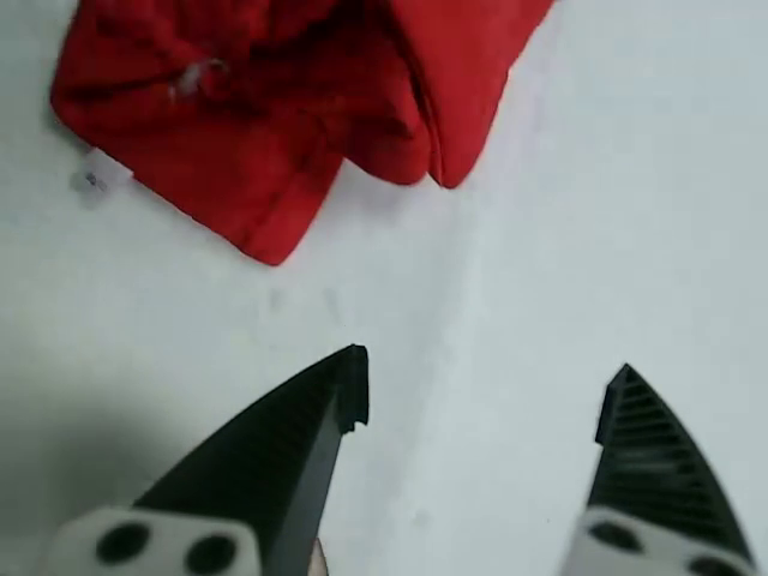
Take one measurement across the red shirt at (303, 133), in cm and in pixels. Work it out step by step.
Actual size ≈ 15.2 cm
Edge pixels: (75, 133), (487, 133)
Size in pixels = 487 - 75 = 412 px
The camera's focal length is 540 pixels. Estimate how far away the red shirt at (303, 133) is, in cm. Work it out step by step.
Distance from the camera = focal length × actual size / size in pixels = 540 × 15.2 / 412 = 19.9 cm
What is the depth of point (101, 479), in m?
0.23
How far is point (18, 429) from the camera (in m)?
0.22
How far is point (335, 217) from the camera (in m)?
0.22
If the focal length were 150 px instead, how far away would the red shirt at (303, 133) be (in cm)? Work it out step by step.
Distance from the camera = focal length × actual size / size in pixels = 150 × 15.2 / 412 = 5.5 cm
